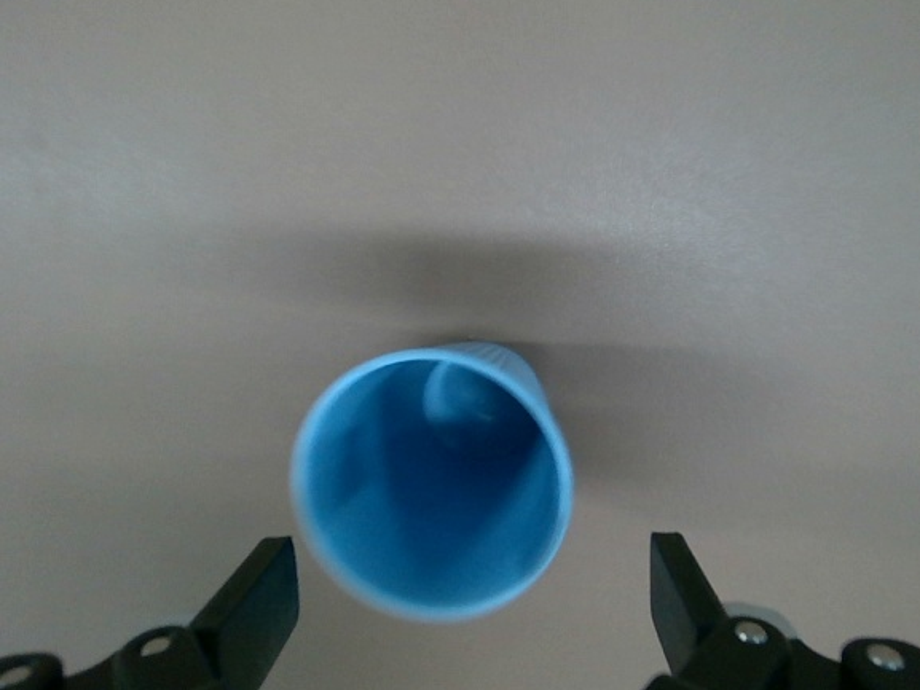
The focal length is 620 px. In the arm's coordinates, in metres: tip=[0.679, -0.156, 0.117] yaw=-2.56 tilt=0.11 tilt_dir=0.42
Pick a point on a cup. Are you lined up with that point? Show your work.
Cup: pixel (434, 480)
Where the gripper would land: (515, 427)
Error right in the image ≈ -0.032 m
Error up in the image ≈ -0.016 m
Image right, in the arm's axes = (cos(yaw), sin(yaw)) = (cos(-2.56), sin(-2.56)) = (-0.836, -0.549)
Image up, in the arm's axes = (-sin(yaw), cos(yaw)) = (0.549, -0.836)
Move = error right × image right + error up × image up = -0.032 × (-0.836, -0.549) + (-0.016) × (0.549, -0.836) = (0.018, 0.031) m
Goal = tip + move = (0.679, -0.156) + (0.018, 0.031) = (0.697, -0.125) m
Length of the move = √(0.018² + 0.031²) = 0.036 m
Lined up (within 0.02 m)? 0.036 ≥ 0.02, so no
